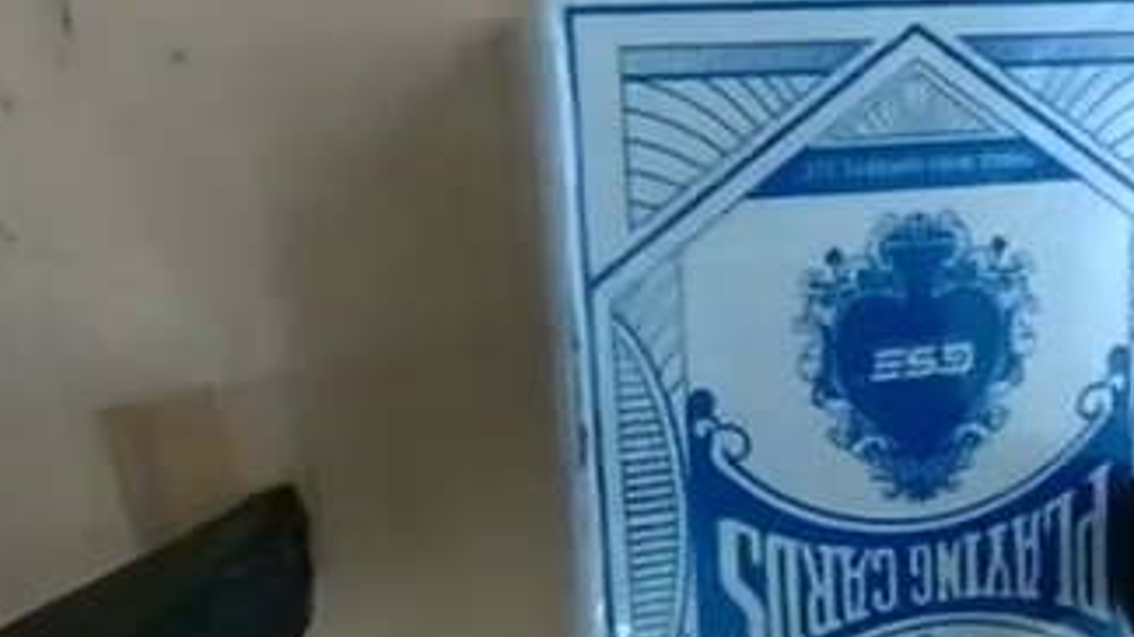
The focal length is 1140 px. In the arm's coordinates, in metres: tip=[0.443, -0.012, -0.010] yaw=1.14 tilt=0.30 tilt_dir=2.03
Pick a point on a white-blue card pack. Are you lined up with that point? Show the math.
White-blue card pack: pixel (887, 369)
Spot straight below the gripper: (745, 551)
Error right in the image ≈ 0.005 m
Error up in the image ≈ 0.020 m
Image right, in the arm's axes = (cos(yaw), sin(yaw)) = (cos(1.14), sin(1.14)) = (0.418, 0.909)
Image up, in the arm's axes = (-sin(yaw), cos(yaw)) = (-0.909, 0.418)
Move = error right × image right + error up × image up = 0.005 × (0.418, 0.909) + 0.020 × (-0.909, 0.418) = (-0.016, 0.013) m
Goal = tip + move = (0.443, -0.012) + (-0.016, 0.013) = (0.427, 0.001) m
Distance to move = √((-0.016)² + 0.013²) = 0.021 m
Lined up (within 0.02 m)? 0.021 ≥ 0.02, so no
